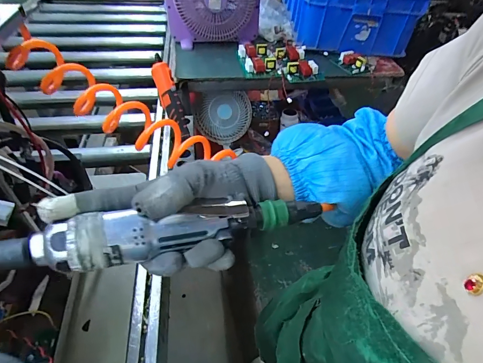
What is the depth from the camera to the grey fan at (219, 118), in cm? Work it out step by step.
Opposite edges: (194, 118), (252, 118)
True span parallel to the image plane ≈ 20.9 cm
Span in pixels = 252 − 194 = 58 px
Focal length ≈ 310 px
Distance from the camera = focal length × true span / span in pixels = 310 × 20.9 / 58 = 111.7 cm
